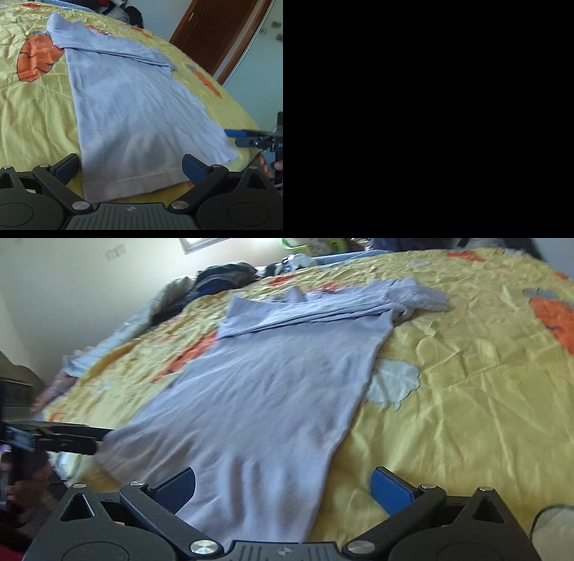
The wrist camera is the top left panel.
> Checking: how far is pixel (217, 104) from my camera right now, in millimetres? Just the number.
481
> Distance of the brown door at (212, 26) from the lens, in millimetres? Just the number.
2064
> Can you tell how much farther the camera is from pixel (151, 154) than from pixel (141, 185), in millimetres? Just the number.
38
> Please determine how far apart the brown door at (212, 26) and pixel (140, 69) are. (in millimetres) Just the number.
2307
